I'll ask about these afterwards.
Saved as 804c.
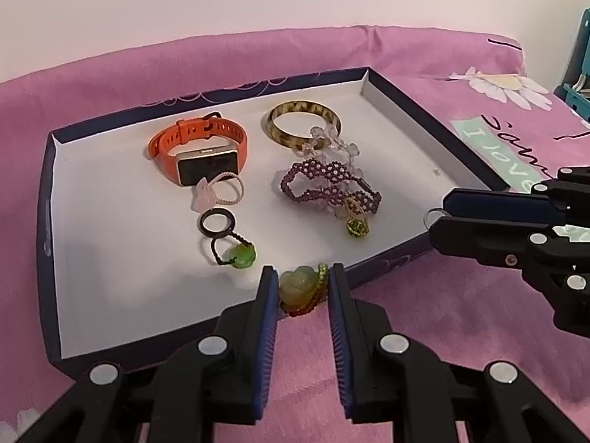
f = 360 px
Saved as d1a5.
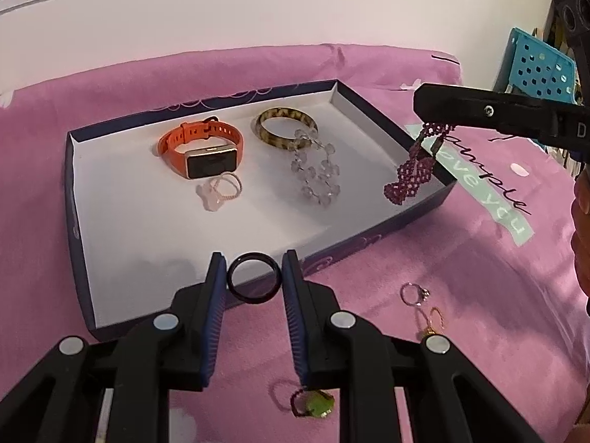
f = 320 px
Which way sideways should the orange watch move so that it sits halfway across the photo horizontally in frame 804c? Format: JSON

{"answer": "right"}

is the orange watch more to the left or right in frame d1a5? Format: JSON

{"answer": "left"}

